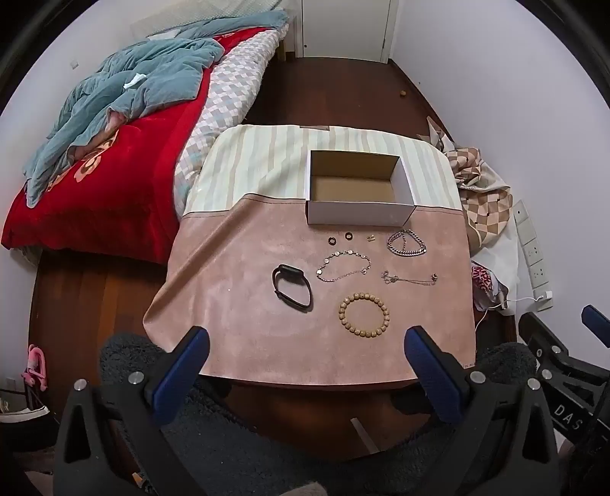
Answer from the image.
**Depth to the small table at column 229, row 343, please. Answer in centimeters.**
I'd estimate 32.9cm.

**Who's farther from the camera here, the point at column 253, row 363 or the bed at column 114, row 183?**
Farther: the bed at column 114, row 183

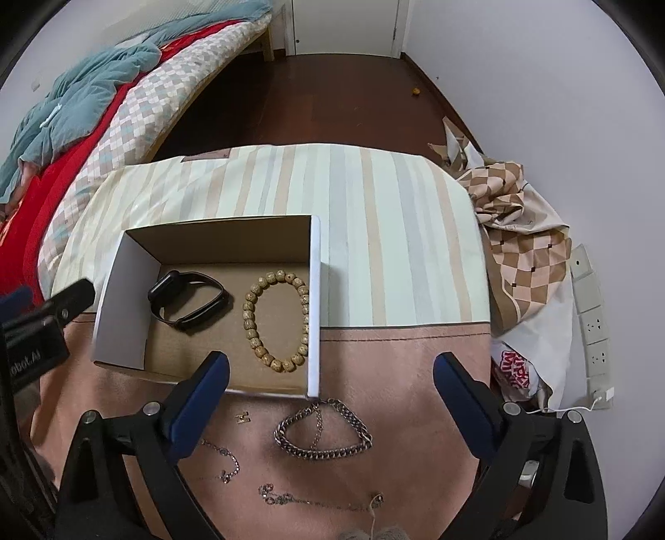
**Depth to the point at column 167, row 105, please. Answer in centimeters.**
I'd estimate 41.5cm.

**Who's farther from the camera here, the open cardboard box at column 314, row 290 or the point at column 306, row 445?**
Farther: the point at column 306, row 445

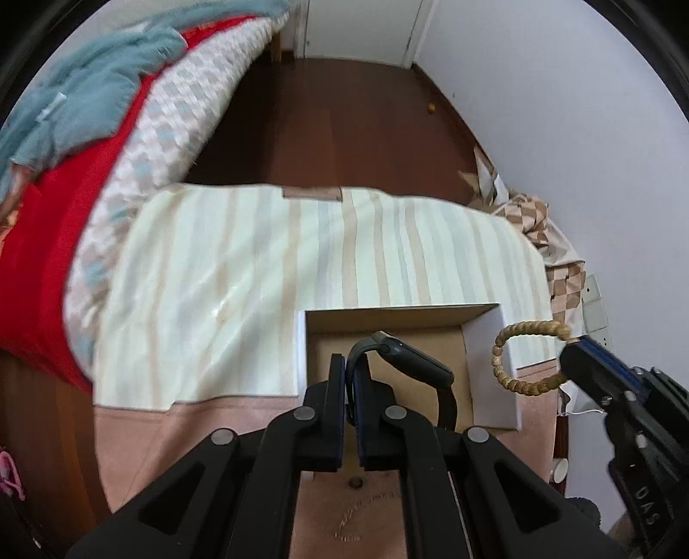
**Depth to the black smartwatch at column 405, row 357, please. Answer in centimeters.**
I'd estimate 9.9cm.

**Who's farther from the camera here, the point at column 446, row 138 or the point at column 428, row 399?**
Farther: the point at column 446, row 138

